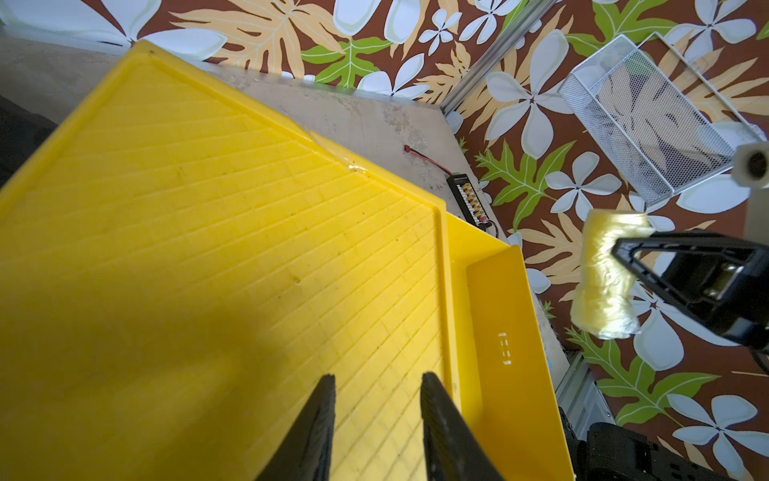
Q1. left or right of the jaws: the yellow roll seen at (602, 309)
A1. The yellow roll? right.

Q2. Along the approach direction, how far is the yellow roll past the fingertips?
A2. Looks like 13cm.

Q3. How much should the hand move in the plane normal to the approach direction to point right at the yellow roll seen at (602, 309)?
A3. Go 20cm to the right and 8cm down.

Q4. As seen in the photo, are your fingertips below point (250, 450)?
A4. No.

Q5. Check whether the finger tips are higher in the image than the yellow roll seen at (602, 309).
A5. No.

